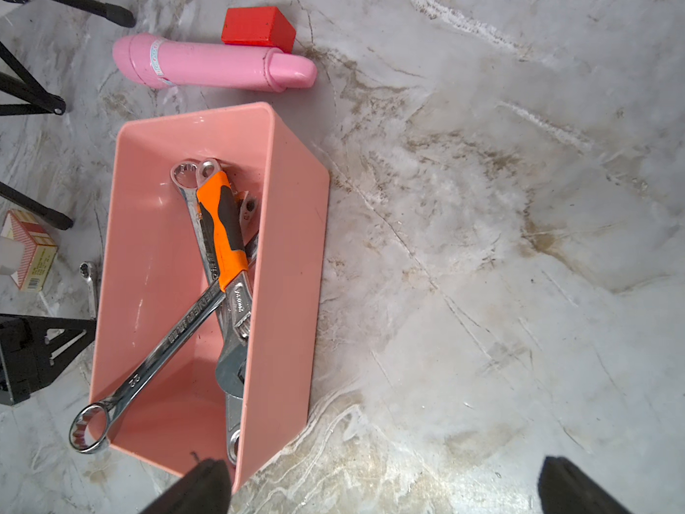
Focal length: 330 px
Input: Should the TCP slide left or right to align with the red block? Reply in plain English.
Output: Going by the photo, left.
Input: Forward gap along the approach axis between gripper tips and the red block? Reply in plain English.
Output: The red block: 28.5 cm.
